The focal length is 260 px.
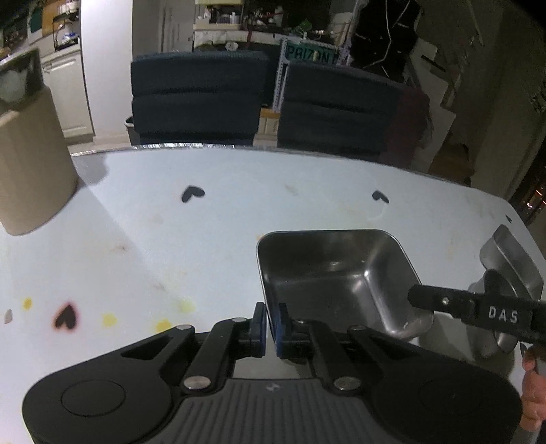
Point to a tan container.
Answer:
[31,164]

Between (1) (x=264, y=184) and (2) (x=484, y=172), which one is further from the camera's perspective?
(2) (x=484, y=172)

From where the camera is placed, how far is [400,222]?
315 millimetres

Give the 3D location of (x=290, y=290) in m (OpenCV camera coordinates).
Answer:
(0.014, 0.035, 0.219)

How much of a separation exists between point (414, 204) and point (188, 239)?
0.33m

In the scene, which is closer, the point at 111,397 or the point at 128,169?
the point at 111,397

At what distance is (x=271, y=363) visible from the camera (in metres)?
0.18

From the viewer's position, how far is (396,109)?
0.63m

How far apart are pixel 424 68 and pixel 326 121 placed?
4.706ft

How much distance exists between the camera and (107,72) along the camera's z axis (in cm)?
119.7

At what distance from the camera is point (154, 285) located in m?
0.21

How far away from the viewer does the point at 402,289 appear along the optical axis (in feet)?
0.66

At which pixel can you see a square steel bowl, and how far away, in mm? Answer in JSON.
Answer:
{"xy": [336, 273], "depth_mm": 230}

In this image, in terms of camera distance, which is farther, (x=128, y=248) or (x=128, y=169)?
(x=128, y=169)

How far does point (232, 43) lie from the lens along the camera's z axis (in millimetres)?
1276

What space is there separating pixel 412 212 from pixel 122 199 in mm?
396

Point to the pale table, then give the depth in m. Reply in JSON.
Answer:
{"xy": [171, 246], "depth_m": 0.238}

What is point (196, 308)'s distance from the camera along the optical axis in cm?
20.4

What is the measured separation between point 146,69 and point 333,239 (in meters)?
0.67

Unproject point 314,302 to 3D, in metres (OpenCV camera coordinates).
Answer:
(0.035, 0.045, 0.215)
